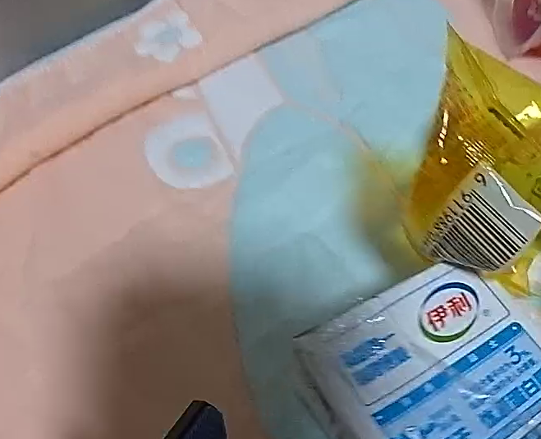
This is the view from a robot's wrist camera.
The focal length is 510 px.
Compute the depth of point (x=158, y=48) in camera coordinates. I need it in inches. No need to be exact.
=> 11
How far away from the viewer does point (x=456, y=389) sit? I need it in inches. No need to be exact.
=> 5
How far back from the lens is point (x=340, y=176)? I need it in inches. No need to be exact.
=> 9
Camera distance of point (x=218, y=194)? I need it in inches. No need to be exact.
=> 9
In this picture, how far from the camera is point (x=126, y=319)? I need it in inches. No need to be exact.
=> 8
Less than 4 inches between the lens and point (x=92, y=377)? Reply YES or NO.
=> NO
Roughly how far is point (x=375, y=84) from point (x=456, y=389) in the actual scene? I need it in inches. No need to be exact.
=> 8
